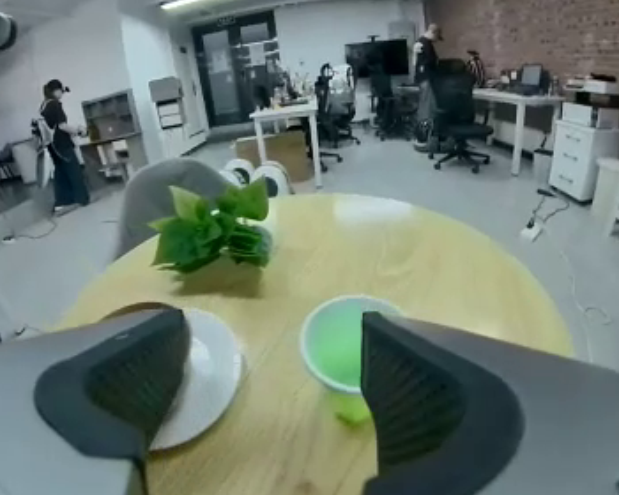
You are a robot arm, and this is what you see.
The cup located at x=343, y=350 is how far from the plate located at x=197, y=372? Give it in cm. Approximately 13.4 cm.
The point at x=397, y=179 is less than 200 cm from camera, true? No.
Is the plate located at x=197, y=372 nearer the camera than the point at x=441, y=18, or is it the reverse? The plate located at x=197, y=372.
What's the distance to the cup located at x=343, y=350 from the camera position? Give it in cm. Approximately 21.2 cm.
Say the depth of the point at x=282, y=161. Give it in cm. Approximately 246.1 cm.
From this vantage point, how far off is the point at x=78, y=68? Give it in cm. Approximately 225.3 cm.
